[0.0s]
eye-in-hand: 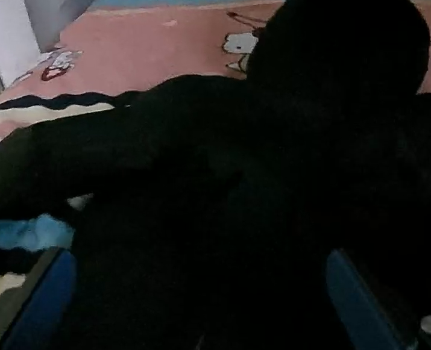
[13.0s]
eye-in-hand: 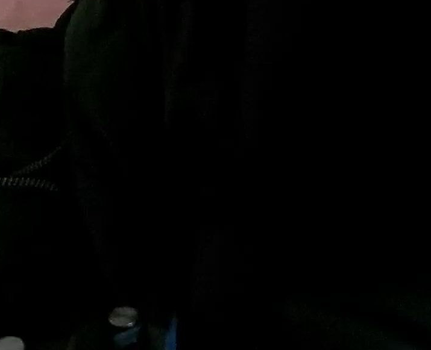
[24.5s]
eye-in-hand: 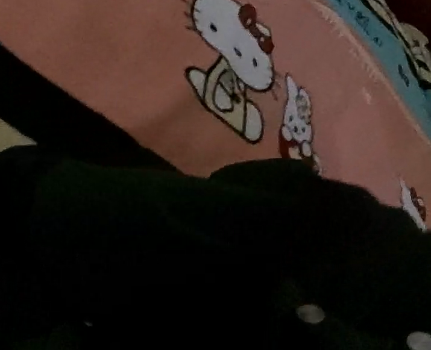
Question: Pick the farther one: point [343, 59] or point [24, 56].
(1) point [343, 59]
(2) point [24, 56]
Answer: (1) point [343, 59]

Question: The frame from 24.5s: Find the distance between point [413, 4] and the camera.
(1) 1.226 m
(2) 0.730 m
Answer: (1) 1.226 m

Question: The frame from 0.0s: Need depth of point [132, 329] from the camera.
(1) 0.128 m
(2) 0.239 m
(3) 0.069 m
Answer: (2) 0.239 m

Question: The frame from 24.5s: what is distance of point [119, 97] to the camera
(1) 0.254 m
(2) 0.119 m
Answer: (1) 0.254 m

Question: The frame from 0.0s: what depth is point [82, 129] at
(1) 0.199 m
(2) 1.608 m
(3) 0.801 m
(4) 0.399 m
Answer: (4) 0.399 m

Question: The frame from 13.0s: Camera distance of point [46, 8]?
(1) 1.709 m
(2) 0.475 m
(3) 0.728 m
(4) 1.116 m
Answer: (2) 0.475 m

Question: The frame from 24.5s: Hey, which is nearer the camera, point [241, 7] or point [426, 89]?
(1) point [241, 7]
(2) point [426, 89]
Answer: (1) point [241, 7]

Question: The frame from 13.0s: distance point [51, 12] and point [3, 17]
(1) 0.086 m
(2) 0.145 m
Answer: (1) 0.086 m

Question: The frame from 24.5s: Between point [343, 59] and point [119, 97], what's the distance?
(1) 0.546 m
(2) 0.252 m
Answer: (1) 0.546 m

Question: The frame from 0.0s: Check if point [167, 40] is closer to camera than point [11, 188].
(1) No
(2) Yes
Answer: (1) No

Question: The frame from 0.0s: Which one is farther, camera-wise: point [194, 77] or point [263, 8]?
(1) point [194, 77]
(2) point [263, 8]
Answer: (2) point [263, 8]

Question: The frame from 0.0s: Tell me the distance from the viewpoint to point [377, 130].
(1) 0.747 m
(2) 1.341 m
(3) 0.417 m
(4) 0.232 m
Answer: (3) 0.417 m

